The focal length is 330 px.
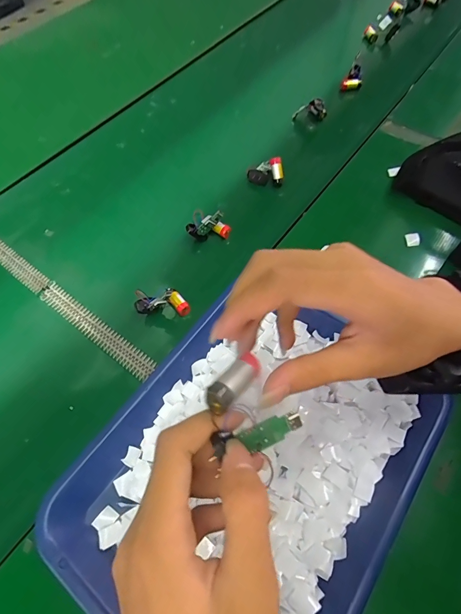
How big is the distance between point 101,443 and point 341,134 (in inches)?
23.36

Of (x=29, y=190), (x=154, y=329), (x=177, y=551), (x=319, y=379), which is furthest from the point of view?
(x=29, y=190)

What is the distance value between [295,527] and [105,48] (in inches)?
35.11

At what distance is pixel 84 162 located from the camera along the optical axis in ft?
1.820

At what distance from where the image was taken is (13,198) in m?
0.522

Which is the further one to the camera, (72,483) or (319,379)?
(72,483)

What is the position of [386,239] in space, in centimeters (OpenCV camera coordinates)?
(21.9, -9.4, 46.8)

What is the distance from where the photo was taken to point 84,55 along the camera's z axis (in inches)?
27.32

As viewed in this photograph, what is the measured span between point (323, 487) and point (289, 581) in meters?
0.076

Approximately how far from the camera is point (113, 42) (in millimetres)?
695

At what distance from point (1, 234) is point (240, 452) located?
0.496 meters

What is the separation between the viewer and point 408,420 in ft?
1.052

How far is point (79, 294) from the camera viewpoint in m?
0.434

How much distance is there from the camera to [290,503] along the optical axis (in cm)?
28.9

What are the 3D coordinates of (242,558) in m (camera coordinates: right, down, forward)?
(0.005, 0.103, 0.137)

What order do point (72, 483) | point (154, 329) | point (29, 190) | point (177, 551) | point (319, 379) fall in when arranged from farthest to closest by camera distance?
point (29, 190) > point (154, 329) > point (72, 483) > point (319, 379) > point (177, 551)

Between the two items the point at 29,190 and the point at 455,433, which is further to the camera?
the point at 29,190

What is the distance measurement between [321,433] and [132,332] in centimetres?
24.9

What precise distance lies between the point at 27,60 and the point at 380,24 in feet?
2.376

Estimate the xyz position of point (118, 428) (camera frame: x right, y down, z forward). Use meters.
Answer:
(-0.109, 0.119, 0.327)

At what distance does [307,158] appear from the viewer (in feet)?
1.958

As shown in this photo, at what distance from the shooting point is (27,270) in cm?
45.1
